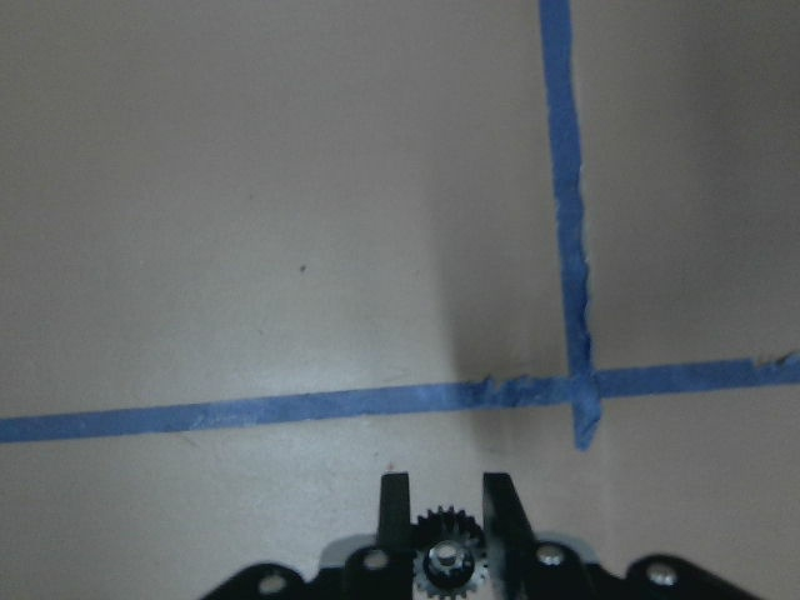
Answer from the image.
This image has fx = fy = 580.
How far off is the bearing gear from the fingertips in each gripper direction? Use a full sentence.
To touch the bearing gear, the robot must shift its gripper 0.0 inches to the right, 0.3 inches down and 0.6 inches back.

